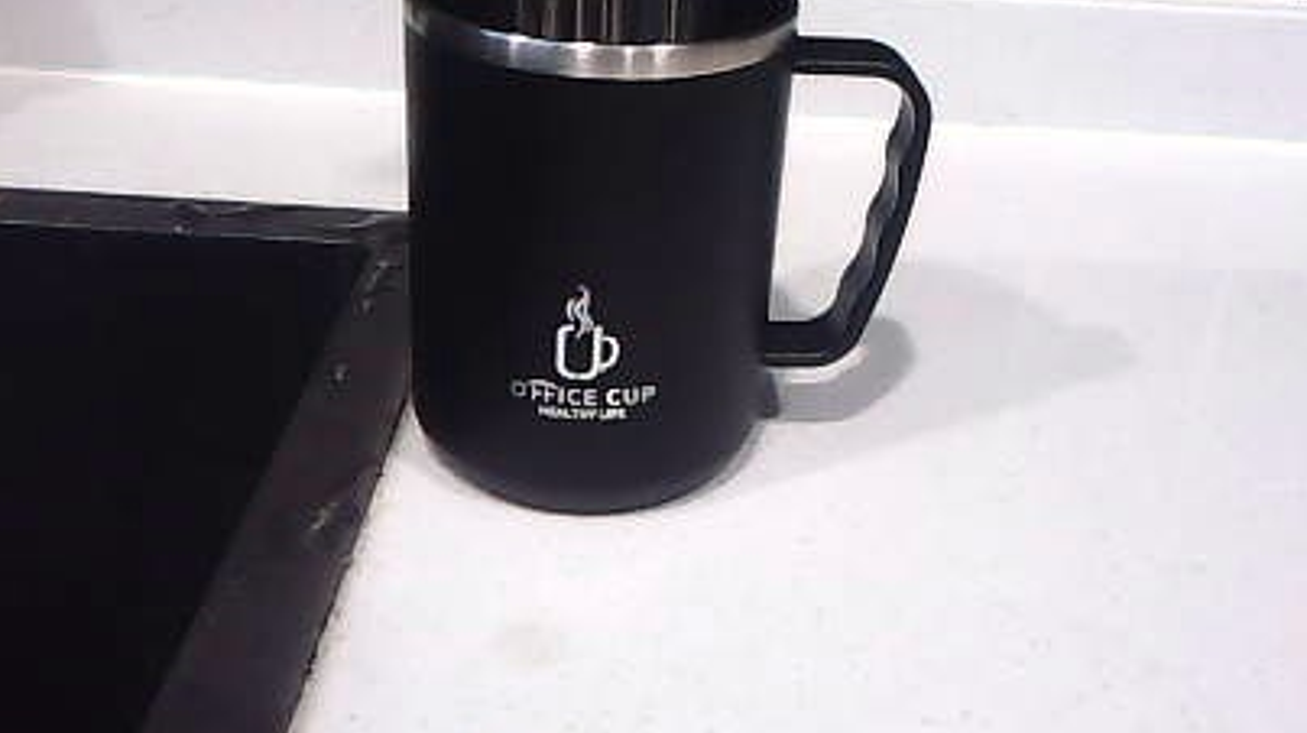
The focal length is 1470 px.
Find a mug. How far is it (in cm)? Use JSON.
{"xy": [591, 231], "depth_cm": 29.1}
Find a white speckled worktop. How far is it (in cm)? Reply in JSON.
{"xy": [1182, 536], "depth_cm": 33.3}
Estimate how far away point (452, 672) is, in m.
0.28
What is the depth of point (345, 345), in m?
0.38
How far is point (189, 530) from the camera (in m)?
0.47
